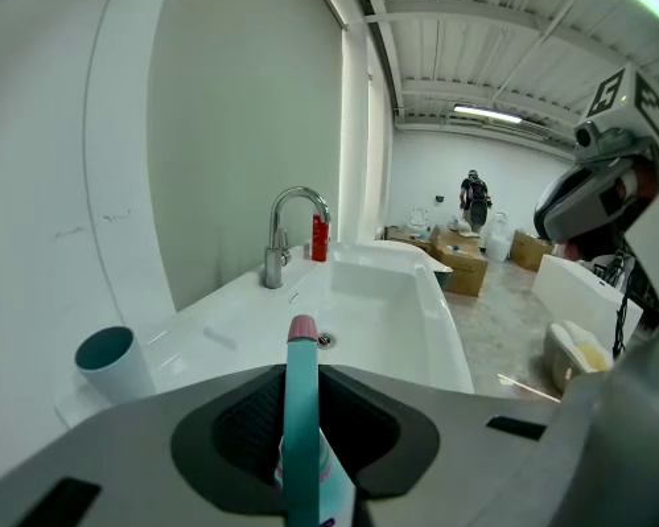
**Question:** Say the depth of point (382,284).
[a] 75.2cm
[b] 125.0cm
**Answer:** [a] 75.2cm

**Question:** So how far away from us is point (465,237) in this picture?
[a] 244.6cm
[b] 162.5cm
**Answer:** [a] 244.6cm

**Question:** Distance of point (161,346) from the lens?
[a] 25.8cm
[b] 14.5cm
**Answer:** [a] 25.8cm

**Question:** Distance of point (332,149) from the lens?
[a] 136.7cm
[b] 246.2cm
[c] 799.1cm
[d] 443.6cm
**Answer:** [a] 136.7cm

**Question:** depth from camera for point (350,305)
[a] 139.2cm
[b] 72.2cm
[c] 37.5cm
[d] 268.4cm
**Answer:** [b] 72.2cm

